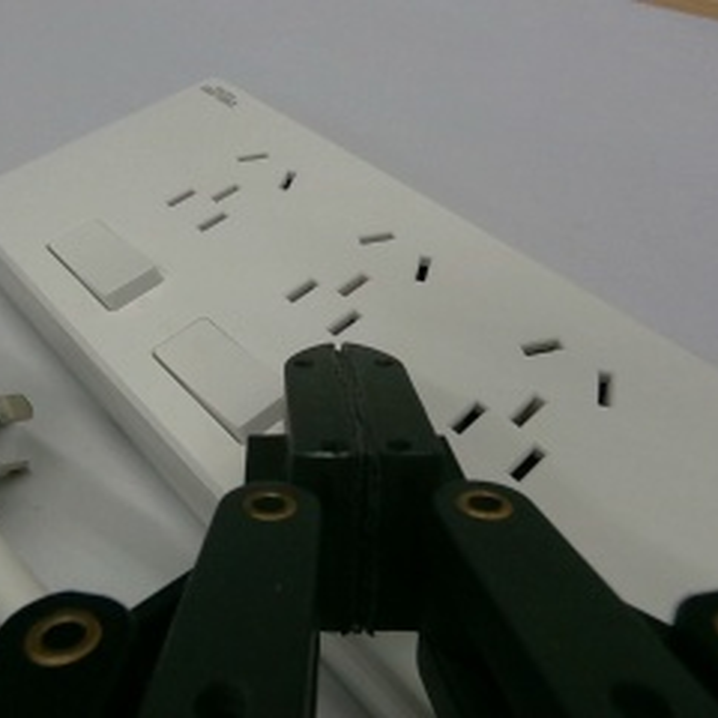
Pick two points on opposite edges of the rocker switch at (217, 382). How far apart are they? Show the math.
Actual size: about 1.3 cm
Edge pixels: (198, 402), (247, 353)
Size in the image = sqrt((247 - 198)^2 + (402 - 353)^2) = 69 px
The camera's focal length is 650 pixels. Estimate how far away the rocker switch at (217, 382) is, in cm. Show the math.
Depth = focal length * actual size / size in the image = 650 * 1.3 / 69 = 12.2 cm
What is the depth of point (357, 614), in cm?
7.9
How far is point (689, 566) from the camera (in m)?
0.097
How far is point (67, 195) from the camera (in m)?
0.161
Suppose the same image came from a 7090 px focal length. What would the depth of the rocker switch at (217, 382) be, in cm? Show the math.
Depth = focal length * actual size / size in the image = 7090 * 1.3 / 69 = 133.6 cm
